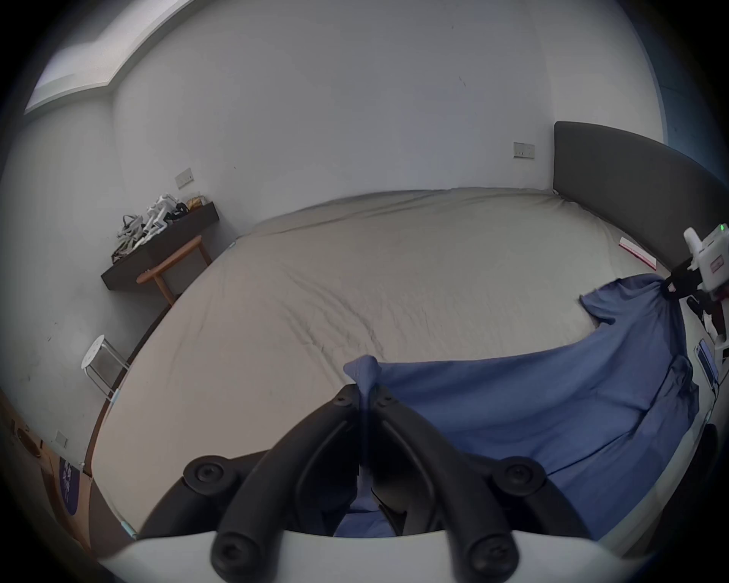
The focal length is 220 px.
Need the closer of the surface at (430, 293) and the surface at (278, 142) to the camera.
The surface at (430, 293)

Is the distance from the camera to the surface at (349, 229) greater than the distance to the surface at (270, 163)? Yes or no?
No

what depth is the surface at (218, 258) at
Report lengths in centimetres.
Around 85.5 cm

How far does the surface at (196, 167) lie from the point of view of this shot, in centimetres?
Around 95.8 cm

